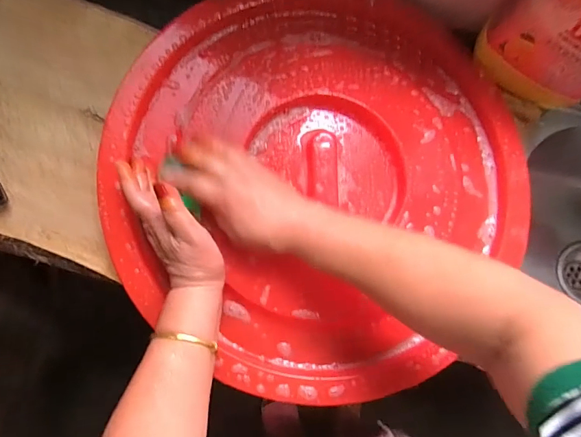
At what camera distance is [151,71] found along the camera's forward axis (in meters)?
0.443

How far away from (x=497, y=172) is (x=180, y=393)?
43.7cm

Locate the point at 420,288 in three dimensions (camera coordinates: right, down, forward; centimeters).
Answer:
(10.1, 5.5, 31.2)

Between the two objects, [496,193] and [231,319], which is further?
[496,193]

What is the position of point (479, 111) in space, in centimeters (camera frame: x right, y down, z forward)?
(24.0, -13.5, 52.0)

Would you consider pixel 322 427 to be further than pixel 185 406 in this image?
Yes

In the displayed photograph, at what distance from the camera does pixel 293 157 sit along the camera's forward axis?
0.472m

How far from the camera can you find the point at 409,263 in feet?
1.064

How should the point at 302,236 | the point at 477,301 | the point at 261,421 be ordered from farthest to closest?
1. the point at 261,421
2. the point at 302,236
3. the point at 477,301

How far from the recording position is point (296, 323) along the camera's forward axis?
432 mm

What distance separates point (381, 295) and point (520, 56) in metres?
0.362

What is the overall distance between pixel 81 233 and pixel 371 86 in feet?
1.235

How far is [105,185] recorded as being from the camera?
41.0cm

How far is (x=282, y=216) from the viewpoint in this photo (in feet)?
1.244

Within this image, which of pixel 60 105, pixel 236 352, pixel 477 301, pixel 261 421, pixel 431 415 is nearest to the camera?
pixel 477 301

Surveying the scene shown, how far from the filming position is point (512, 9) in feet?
1.534

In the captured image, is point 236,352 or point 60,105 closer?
point 236,352

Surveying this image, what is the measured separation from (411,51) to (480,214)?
22.1cm

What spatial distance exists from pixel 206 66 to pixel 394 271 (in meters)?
0.326

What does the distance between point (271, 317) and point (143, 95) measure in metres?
0.285

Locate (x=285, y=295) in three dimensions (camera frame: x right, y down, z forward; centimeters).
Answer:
(-0.6, 8.3, 42.7)

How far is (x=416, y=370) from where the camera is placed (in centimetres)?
43.2

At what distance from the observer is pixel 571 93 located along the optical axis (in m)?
0.503
